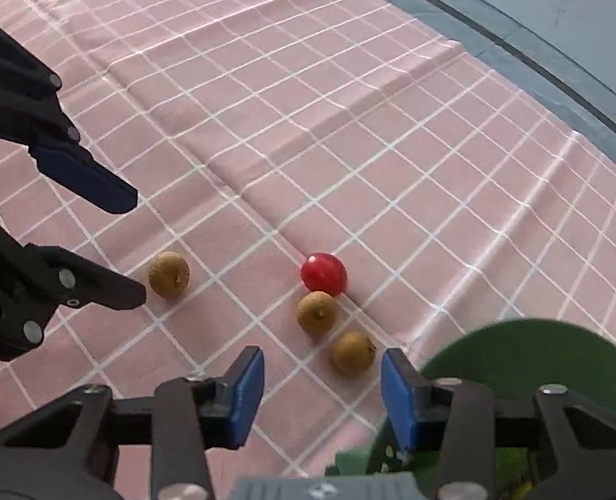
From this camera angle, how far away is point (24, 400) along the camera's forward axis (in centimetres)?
23.5

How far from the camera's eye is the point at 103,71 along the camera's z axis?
386 millimetres

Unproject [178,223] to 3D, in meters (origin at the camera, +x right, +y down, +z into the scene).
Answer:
(-0.088, -0.018, 0.315)

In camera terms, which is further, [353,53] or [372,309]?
[353,53]

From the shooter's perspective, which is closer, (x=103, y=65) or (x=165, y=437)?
(x=165, y=437)

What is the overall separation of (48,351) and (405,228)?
0.256 m

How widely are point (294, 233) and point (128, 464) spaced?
183 millimetres

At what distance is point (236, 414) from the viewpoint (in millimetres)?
101

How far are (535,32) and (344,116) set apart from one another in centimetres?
140.9

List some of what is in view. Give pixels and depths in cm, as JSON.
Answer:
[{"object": "cloth-covered table", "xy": [395, 102], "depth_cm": 41.7}, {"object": "lone longan", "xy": [168, 272], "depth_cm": 27.0}]

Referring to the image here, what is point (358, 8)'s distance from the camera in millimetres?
504

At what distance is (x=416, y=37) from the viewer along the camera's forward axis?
0.490 m

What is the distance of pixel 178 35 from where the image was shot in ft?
1.393

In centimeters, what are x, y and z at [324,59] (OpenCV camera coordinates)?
(1.6, -18.5, 43.8)

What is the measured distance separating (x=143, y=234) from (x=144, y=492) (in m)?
0.165

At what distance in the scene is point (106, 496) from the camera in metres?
0.054

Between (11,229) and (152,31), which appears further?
(152,31)

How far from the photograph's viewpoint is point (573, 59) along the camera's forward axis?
135.3 cm
